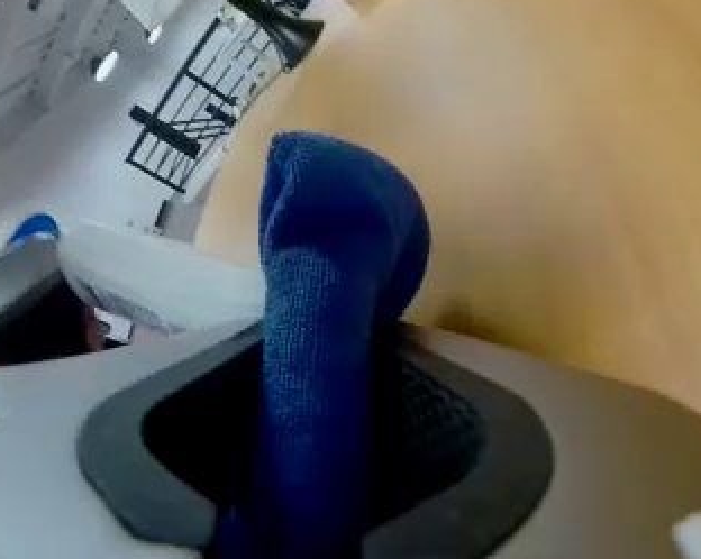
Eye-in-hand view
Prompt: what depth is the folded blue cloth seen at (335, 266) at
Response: 8.8 cm.

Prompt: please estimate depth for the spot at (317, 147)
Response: 9.0 cm.

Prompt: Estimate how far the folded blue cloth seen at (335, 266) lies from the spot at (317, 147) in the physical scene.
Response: 3.4 cm.

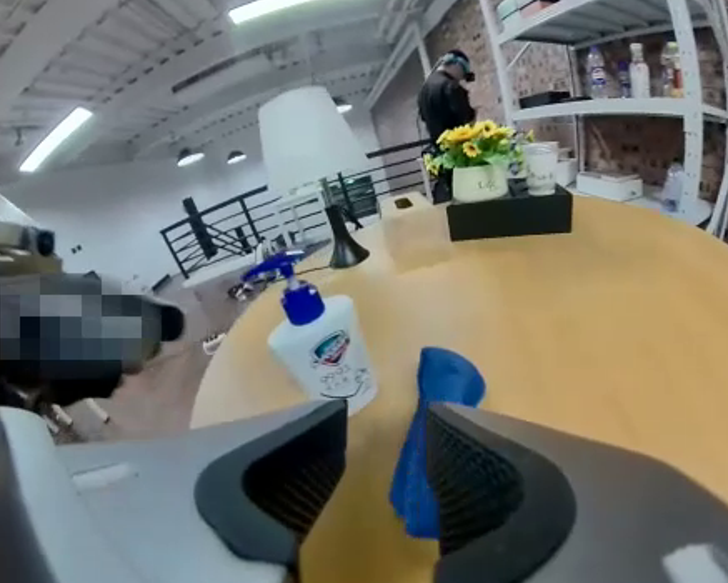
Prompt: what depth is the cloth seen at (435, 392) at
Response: 20.3 cm.

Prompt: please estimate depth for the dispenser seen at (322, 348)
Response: 19.2 cm.

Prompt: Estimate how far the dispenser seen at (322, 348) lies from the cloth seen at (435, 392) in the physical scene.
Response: 10.3 cm.

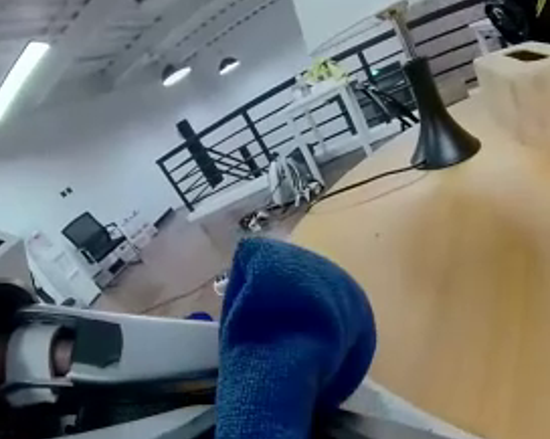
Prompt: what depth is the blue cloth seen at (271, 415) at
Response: 7.1 cm.

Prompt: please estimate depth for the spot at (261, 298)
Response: 9.0 cm.

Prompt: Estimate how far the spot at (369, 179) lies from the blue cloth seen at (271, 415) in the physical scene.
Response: 42.0 cm.

